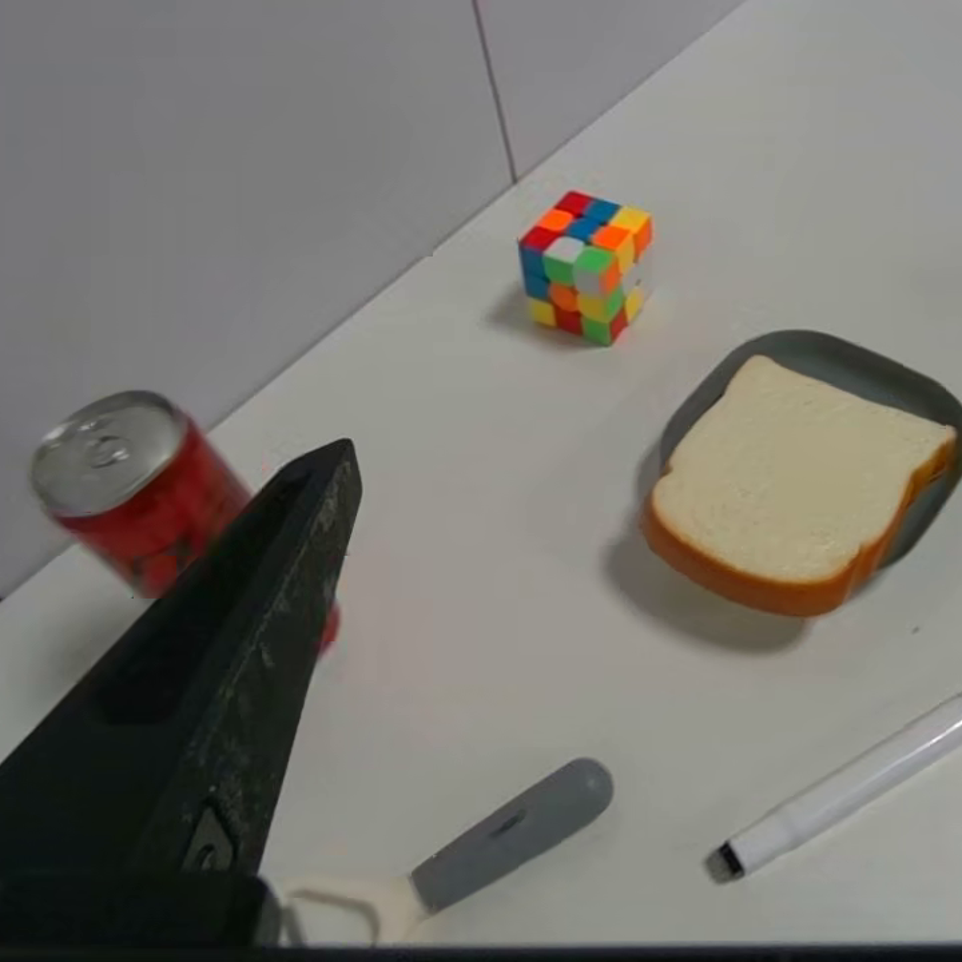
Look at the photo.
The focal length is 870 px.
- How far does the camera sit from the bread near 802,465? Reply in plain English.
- The bread near 802,465 is at a depth of 382 mm.
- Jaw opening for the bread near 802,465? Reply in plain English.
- The bread near 802,465 measures 104 mm across.
